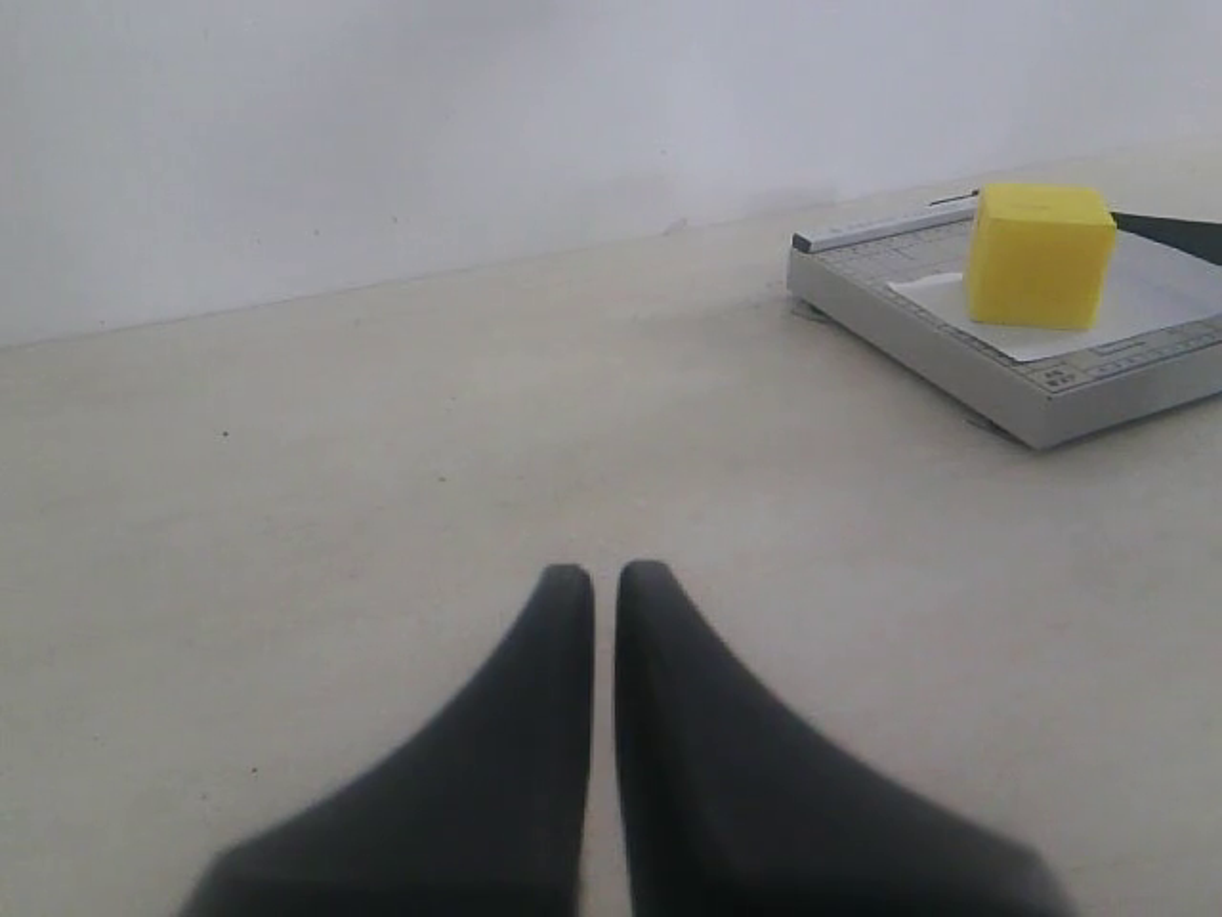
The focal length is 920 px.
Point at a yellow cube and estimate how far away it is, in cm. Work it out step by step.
Position in the image: (1041, 237)
Endpoints: (1035, 324), (1045, 185)
Size in pixels = sqrt((1045 - 1035)^2 + (324 - 185)^2) = 139 px
Actual size: about 7.9 cm
Distance from the camera = focal length * actual size / size in pixels = 920 * 7.9 / 139 = 52.3 cm
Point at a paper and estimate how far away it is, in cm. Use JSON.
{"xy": [1159, 287], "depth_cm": 54.3}
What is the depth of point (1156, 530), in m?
0.419
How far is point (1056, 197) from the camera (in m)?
0.508
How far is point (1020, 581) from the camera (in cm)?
39.2
